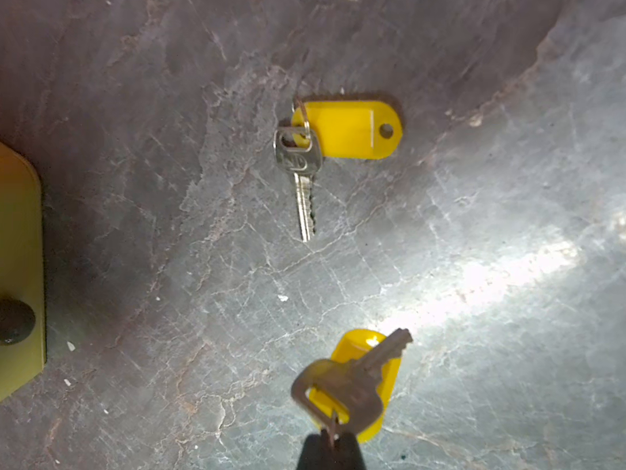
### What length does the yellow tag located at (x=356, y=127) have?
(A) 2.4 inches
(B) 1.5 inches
(B)

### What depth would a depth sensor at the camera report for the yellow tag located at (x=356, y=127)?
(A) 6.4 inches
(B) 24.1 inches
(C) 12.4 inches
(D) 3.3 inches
(A)

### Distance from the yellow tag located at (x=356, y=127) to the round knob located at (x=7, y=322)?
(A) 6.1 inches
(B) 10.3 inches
(B)

